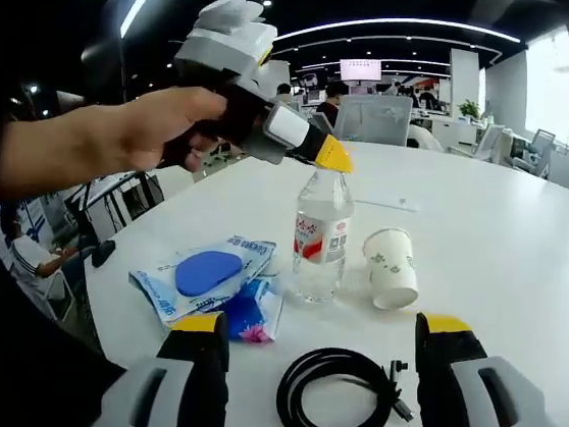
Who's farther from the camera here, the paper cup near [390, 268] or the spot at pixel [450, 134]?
The spot at pixel [450, 134].
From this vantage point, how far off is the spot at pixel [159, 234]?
The spot at pixel [159, 234] sits about 48.7 cm away.
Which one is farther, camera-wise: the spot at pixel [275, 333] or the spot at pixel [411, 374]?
The spot at pixel [275, 333] is more distant.
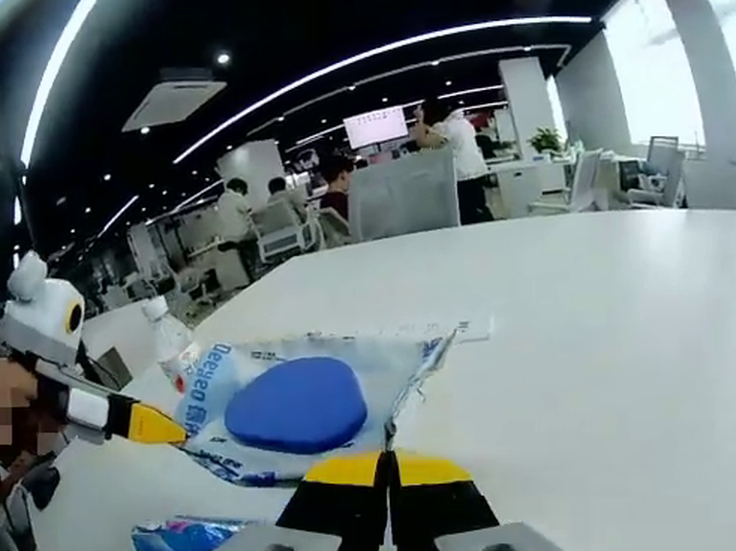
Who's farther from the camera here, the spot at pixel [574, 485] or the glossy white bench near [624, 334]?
The glossy white bench near [624, 334].
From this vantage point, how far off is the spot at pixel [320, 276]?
The spot at pixel [320, 276] sits about 84.6 cm away.
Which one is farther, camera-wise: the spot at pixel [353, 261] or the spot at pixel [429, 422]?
The spot at pixel [353, 261] is more distant.
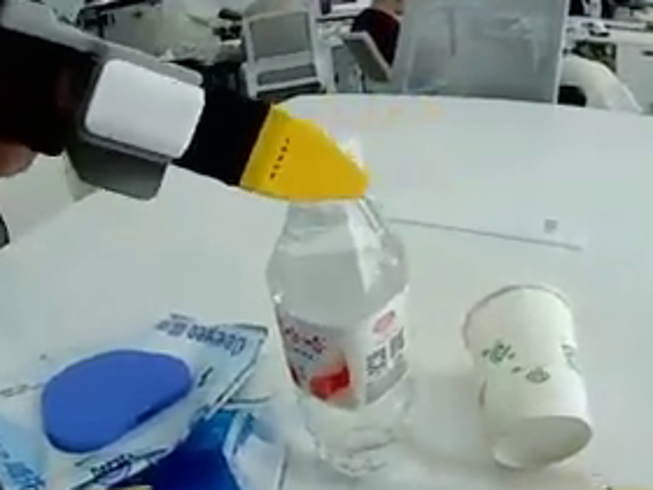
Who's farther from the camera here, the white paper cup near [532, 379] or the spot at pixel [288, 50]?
The spot at pixel [288, 50].
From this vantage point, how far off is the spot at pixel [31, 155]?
The spot at pixel [31, 155] sits about 13.4 cm away.
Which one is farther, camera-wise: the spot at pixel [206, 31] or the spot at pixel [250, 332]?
The spot at pixel [206, 31] is more distant.
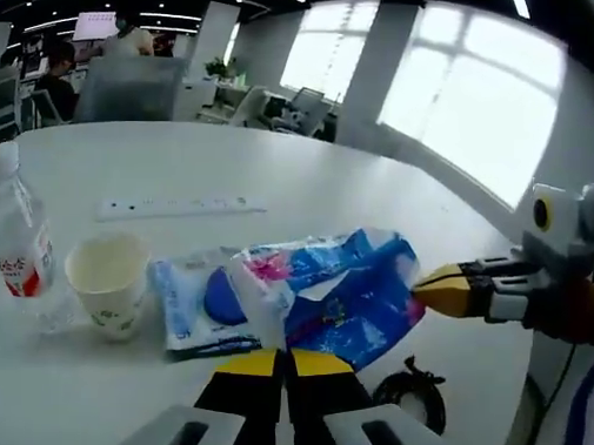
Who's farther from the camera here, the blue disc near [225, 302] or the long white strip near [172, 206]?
The long white strip.
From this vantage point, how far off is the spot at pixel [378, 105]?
The spot at pixel [378, 105] sits about 242.6 cm away.
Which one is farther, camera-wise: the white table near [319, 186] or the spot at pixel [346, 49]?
The spot at pixel [346, 49] is more distant.
